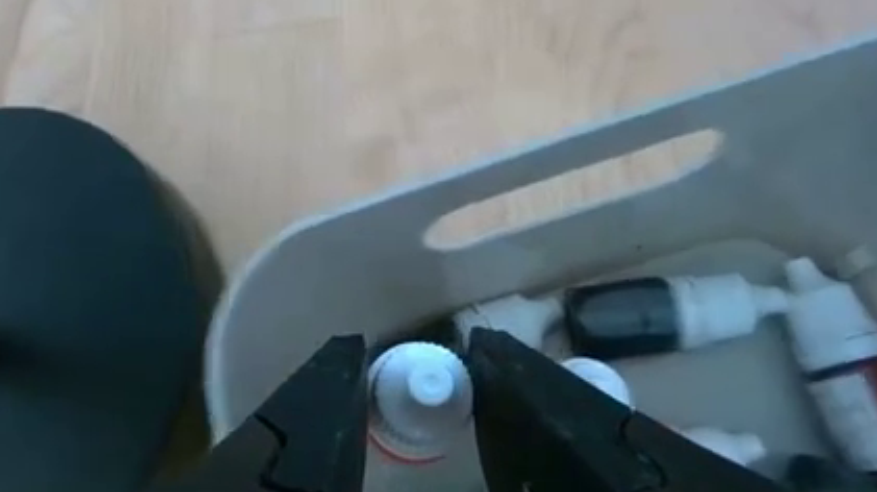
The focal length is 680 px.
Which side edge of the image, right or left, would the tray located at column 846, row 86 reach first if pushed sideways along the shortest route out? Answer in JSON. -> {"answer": "right"}
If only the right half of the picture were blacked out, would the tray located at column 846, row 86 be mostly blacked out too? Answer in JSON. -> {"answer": "yes"}
